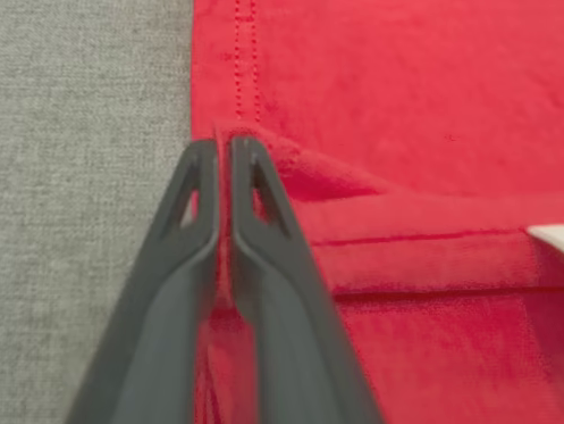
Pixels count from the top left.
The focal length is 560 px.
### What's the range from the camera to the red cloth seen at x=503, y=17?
18.0 cm.

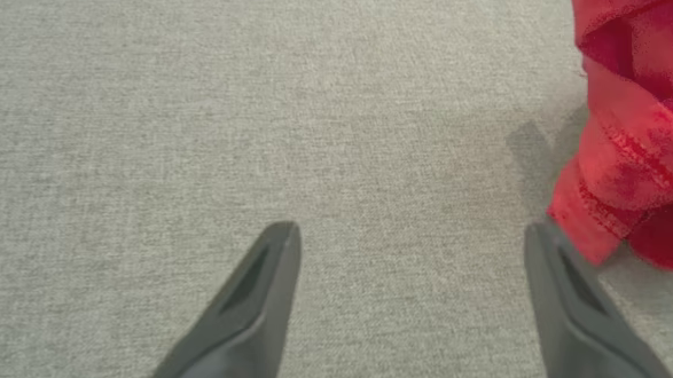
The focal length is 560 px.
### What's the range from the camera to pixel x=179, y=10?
28.5 cm.

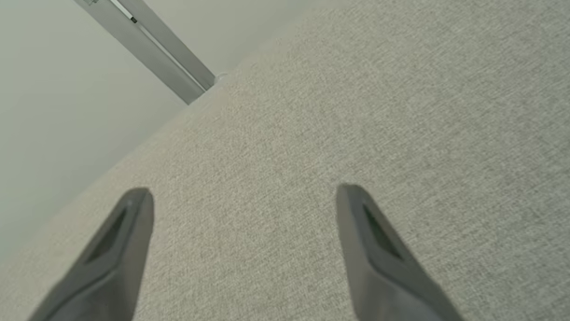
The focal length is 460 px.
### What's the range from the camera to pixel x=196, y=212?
31.2 cm.

